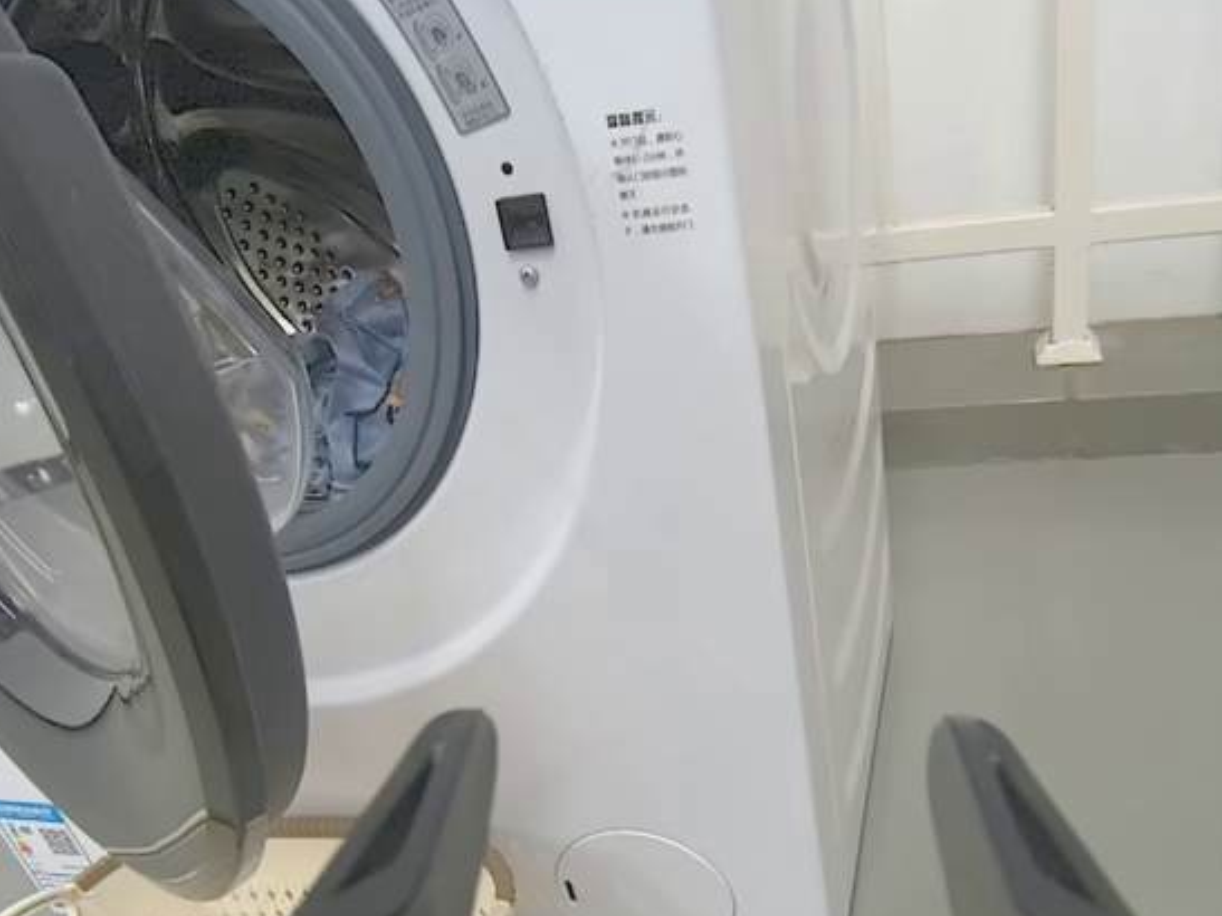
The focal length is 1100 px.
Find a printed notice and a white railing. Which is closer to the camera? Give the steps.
Printed notice: at (644, 139), depth ~ 41.1 cm
White railing: at (1071, 229), depth ~ 115.2 cm
Compare the depths: 41.1 < 115.2
Answer: printed notice
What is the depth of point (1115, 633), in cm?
91.6
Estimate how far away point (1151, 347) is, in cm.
123.8
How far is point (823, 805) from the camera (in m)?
0.57
